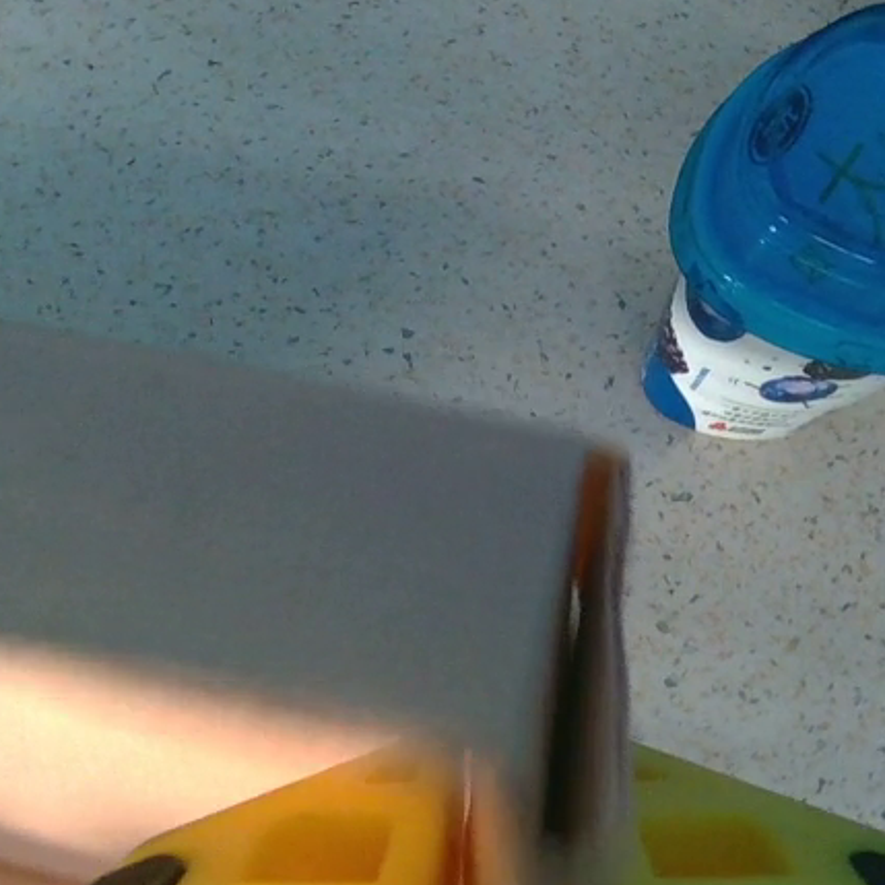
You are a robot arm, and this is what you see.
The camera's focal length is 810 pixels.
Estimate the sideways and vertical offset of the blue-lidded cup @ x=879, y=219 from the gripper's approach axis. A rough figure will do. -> Right by 9 cm; up by 4 cm
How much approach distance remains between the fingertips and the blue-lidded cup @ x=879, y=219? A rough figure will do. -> ~13 cm
